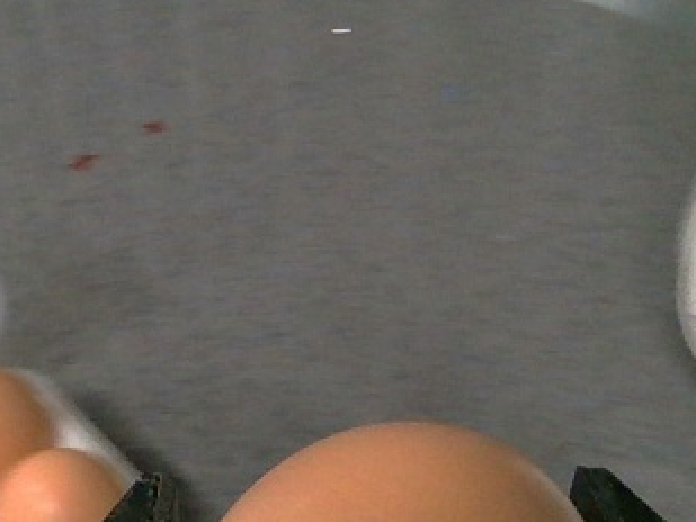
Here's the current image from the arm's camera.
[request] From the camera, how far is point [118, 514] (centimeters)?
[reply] 8.6 centimeters
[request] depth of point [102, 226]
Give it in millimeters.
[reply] 427 millimeters
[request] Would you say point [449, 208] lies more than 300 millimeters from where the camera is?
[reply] Yes
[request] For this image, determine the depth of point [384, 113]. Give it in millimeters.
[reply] 498 millimeters
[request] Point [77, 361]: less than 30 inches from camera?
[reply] Yes
